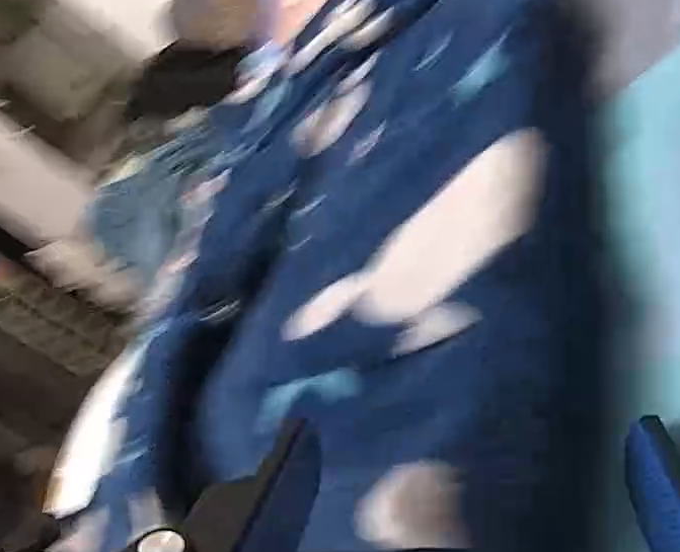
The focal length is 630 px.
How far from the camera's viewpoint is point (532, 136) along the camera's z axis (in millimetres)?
173

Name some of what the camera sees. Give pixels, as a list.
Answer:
- blurred navy fleece garment [407,253]

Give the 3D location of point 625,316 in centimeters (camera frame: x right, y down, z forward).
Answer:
(6.6, 1.0, 13.5)

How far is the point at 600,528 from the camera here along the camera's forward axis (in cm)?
11.3

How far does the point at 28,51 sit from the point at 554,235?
4.10m

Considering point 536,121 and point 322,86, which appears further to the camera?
point 322,86

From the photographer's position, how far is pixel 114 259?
158.7 centimetres

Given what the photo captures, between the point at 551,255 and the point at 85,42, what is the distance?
13.371 ft

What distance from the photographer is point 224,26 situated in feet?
5.52

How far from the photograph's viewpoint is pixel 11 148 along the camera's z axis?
3.15 metres

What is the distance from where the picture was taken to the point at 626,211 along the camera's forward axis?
0.15 meters

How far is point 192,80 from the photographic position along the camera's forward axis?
1581mm

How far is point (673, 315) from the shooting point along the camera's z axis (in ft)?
0.40

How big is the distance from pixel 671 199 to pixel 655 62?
2.33 inches

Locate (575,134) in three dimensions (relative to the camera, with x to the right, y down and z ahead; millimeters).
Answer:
(71, -44, 179)

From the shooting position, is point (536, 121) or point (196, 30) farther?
point (196, 30)

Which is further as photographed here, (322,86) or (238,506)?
(322,86)

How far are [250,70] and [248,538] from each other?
4.945ft
